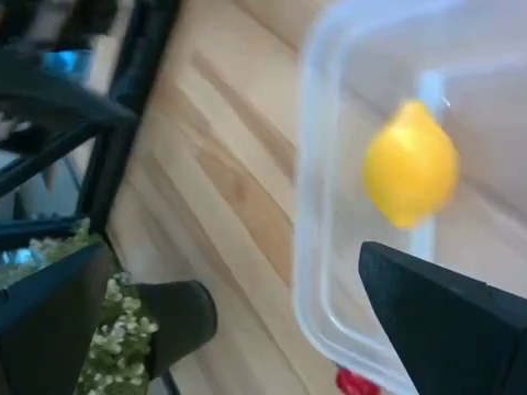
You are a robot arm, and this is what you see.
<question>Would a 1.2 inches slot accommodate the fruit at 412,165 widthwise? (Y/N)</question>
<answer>N</answer>
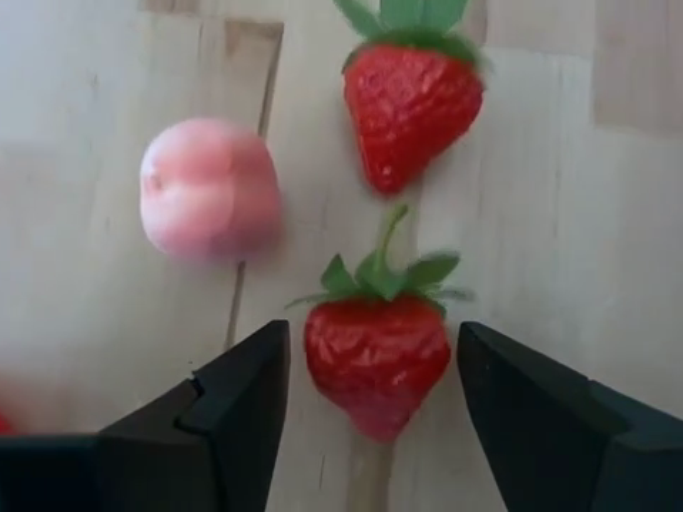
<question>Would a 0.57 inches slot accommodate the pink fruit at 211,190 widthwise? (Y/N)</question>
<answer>N</answer>
